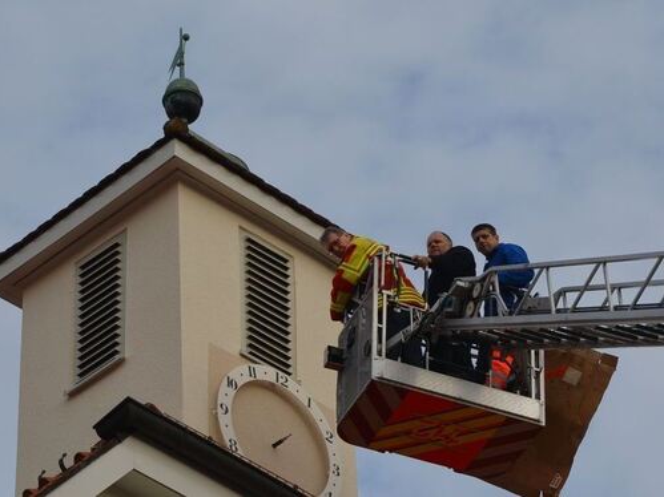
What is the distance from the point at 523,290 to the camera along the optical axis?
24.5m

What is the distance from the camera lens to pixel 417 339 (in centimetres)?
2487

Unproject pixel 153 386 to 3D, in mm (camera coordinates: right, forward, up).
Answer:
(-1699, 28498, -1313)

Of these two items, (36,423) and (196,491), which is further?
(36,423)

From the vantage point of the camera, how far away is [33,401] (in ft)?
97.8

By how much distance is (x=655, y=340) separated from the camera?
935 inches

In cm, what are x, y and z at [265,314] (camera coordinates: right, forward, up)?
(-66, 2985, -66)

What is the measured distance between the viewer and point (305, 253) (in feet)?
101

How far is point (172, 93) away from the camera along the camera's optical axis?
32608 millimetres

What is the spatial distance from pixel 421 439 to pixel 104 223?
20.8 ft

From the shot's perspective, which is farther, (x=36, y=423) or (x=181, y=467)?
(x=36, y=423)

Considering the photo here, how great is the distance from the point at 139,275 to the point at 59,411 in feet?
5.23

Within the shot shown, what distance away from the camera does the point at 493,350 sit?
24943 mm

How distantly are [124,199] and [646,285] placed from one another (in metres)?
8.61

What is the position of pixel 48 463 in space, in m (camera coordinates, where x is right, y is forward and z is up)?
(-2.74, 28.96, -2.08)

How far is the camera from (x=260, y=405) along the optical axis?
1130 inches

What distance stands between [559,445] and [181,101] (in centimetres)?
809

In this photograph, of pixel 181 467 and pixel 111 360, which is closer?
pixel 181 467

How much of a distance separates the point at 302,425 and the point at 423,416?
408cm

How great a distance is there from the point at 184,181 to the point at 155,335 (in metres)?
1.97

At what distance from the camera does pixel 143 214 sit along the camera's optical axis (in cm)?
3038
